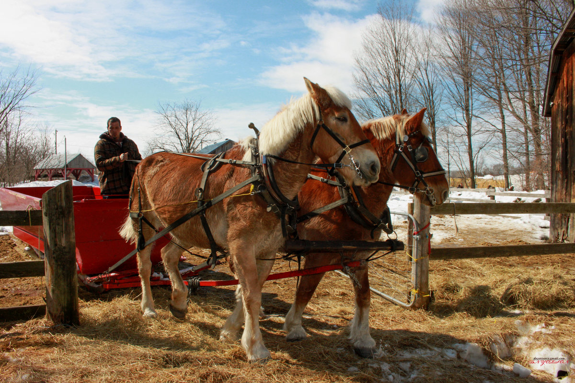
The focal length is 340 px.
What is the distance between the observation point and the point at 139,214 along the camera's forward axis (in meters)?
3.86

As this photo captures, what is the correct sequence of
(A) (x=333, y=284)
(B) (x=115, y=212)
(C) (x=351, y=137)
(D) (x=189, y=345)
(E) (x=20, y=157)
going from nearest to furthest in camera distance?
(C) (x=351, y=137) → (D) (x=189, y=345) → (B) (x=115, y=212) → (A) (x=333, y=284) → (E) (x=20, y=157)

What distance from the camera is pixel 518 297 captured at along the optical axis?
4.31 metres

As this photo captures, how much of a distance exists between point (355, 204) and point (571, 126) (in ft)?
26.1

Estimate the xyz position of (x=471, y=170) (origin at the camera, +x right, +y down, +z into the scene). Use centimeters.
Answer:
(1574, -183, 2888)

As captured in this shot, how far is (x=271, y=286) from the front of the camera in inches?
218

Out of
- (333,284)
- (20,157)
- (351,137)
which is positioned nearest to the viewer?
(351,137)

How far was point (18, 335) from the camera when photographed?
3092 mm

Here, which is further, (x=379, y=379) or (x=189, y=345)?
(x=189, y=345)

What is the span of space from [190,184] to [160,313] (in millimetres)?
1769

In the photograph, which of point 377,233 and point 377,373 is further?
point 377,233

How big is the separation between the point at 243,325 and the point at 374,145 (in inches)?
98.1

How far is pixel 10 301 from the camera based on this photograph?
442 cm

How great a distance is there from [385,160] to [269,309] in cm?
244

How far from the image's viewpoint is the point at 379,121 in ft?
11.9

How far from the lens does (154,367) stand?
262 cm

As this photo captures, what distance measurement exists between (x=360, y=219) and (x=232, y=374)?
5.72 feet

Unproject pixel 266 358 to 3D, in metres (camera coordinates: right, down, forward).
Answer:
(-0.17, 1.38, 2.78)

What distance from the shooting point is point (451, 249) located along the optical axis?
14.8ft

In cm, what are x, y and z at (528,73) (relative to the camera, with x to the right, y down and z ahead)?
(1469, -719, 2052)

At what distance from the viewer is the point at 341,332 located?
3.64 meters

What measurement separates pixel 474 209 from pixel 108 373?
4.44m

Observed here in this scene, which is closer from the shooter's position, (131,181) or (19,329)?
(19,329)
